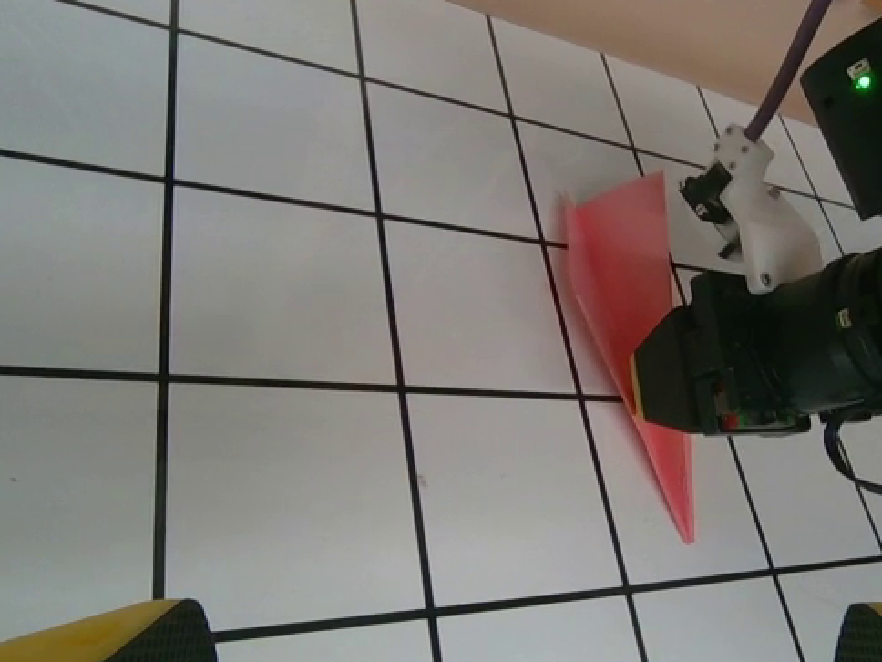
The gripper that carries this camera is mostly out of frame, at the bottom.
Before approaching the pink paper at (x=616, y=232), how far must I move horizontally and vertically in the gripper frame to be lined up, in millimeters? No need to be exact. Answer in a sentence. The gripper should go 57 millimetres right and 43 millimetres down.
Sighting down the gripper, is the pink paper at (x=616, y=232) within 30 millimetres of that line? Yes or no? No.
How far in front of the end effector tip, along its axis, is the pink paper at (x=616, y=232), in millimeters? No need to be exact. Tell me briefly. 350 millimetres ahead.
